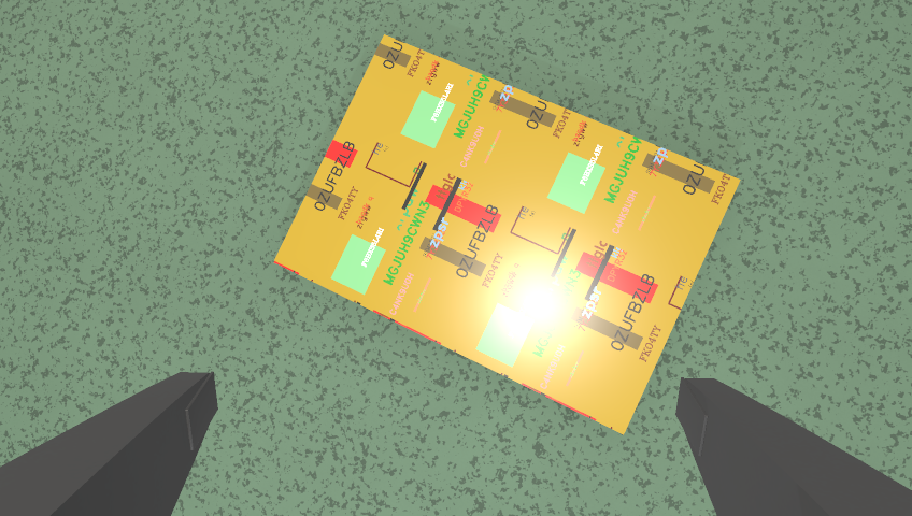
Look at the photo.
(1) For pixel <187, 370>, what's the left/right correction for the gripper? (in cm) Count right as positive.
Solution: -14.0
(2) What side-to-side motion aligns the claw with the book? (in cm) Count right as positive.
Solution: 2.8
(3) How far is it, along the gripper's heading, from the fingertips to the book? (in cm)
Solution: 19.0
